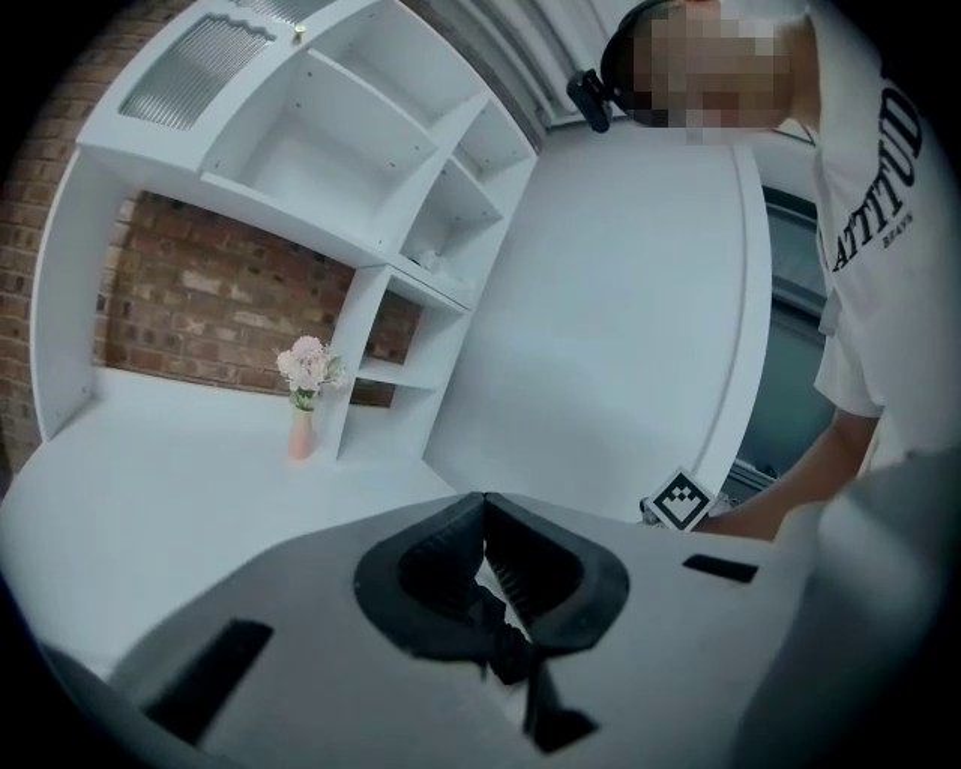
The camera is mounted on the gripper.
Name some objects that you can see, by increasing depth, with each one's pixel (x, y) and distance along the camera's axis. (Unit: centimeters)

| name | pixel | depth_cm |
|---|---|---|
| pink flower | [310, 365] | 37.2 |
| pink vase | [301, 439] | 44.9 |

